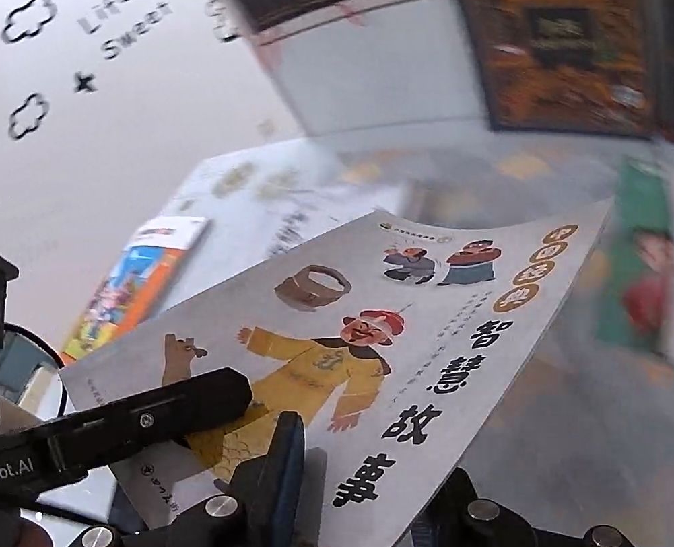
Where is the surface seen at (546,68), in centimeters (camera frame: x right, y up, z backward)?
(20.9, 21.6, -34.8)

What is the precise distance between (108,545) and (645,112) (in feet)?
1.62

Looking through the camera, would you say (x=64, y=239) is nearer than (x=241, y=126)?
Yes

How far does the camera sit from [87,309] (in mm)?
571

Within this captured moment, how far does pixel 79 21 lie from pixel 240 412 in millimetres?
1746

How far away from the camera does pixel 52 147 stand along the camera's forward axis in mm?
1182

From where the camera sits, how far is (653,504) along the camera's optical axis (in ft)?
0.51

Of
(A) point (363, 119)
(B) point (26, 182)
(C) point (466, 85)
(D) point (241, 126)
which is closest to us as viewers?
(C) point (466, 85)

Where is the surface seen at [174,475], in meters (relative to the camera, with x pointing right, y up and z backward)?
(-0.060, -0.072, -0.130)

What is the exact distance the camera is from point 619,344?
0.23 meters

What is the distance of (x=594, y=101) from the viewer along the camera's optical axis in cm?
34.4

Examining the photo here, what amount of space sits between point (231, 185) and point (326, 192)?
0.712ft

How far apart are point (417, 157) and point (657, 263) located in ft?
0.96

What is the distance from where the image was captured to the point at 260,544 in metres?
0.07

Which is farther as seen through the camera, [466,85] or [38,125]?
[38,125]

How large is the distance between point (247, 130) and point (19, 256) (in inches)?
47.66

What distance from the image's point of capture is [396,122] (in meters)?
0.54

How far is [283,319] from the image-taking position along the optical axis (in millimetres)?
187

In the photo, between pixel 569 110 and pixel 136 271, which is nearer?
pixel 569 110

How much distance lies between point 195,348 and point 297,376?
5.2 centimetres

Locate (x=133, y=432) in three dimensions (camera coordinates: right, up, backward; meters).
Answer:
(-0.068, -0.051, -0.118)

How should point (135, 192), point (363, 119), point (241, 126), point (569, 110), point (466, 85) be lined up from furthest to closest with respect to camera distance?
point (241, 126), point (135, 192), point (363, 119), point (466, 85), point (569, 110)

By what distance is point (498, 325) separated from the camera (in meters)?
0.13
